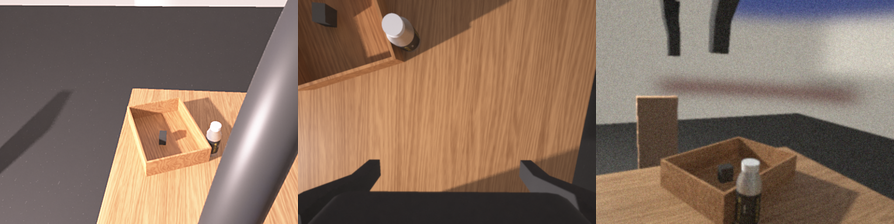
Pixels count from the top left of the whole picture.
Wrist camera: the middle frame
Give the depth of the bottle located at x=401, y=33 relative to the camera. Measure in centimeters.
The bottle located at x=401, y=33 sits about 28.1cm away.
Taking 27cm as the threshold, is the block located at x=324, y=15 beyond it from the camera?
Yes.
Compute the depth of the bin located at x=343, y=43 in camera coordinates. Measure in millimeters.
Roughly 394mm from the viewpoint.
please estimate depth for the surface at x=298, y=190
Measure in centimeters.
The surface at x=298, y=190 sits about 45.6cm away.
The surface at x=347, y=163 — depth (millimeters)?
I'd estimate 442mm.
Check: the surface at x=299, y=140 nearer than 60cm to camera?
Yes.
